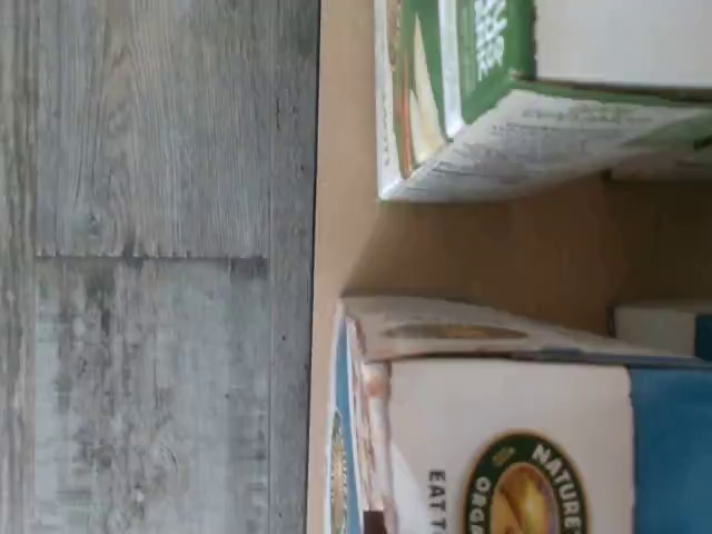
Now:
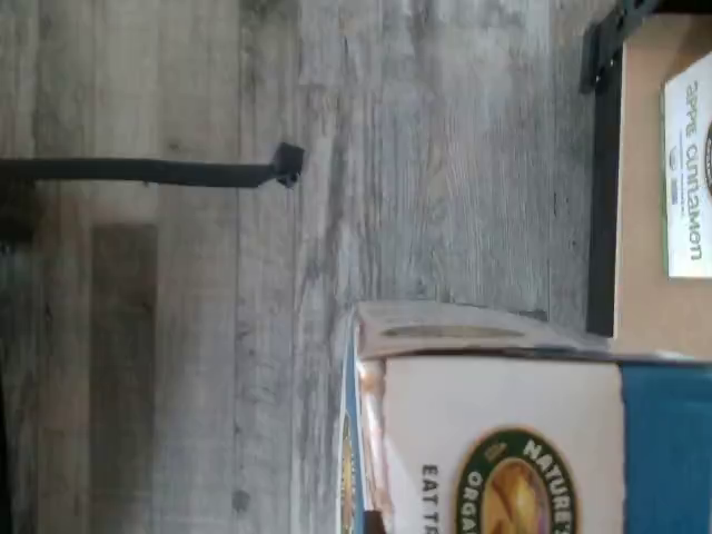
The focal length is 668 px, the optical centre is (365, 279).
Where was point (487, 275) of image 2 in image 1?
[188, 209]
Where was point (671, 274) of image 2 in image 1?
[381, 197]
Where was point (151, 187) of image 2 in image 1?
out of view
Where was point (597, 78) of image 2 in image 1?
out of view
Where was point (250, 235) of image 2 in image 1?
out of view
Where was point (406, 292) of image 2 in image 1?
[73, 230]
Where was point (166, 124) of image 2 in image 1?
out of view
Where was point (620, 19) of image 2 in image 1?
out of view
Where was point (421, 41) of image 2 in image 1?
out of view
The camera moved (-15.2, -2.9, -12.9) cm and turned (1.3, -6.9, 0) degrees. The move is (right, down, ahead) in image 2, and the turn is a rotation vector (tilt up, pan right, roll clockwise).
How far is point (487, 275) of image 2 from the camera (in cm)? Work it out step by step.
In image 1: (188, 209)
Lens distortion: small
With the camera's turn undone = (188, 209) rotated by (-1.3, 6.9, 0) degrees = (272, 226)
Parallax in x = 272 - 487 = -215 px
Pixels from centre = 272 - 365 = -93 px
Depth = (focal length * move right - pixels from centre * move ahead) / parallax = (668 * (-15.2) - (-93) * (-12.9)) / (-215) = (-10153.6 - 1199.7) / (-215) = -11353.3 / (-215) = 52.8 cm
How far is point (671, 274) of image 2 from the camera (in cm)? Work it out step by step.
In image 1: (381, 197)
Lens distortion: small
With the camera's turn undone = (381, 197) rotated by (-1.3, 6.9, 0) degrees = (462, 212)
Parallax in x = 462 - 671 = -209 px
Pixels from centre = 462 - 365 = 97 px
Depth = (focal length * move right - pixels from centre * move ahead) / parallax = (668 * (-15.2) - 97 * (-12.9)) / (-209) = (-10153.6 - (-1251.3)) / (-209) = -8902.3 / (-209) = 42.6 cm
